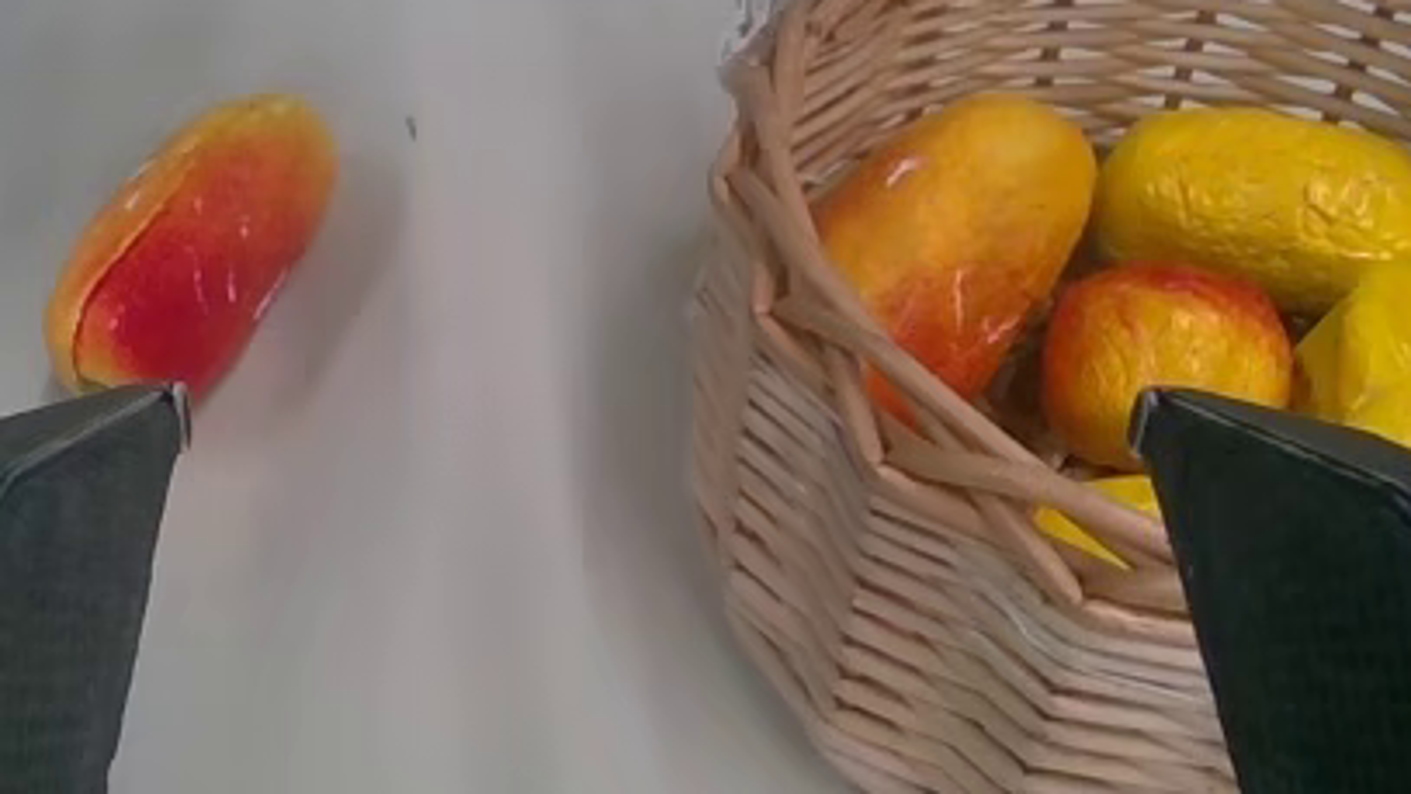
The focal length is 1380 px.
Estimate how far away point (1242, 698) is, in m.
0.09
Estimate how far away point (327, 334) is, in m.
0.35
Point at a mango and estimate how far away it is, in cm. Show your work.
Pixel: (161, 296)
Edges: (112, 199), (270, 298)
Size in the image = sqrt((270 - 112)^2 + (298 - 199)^2) = 186 px
Physical size ≈ 4.2 cm
Distance from the camera = focal length * physical size / size in the image = 1380 * 4.2 / 186 = 31.2 cm
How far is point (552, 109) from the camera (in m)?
0.41
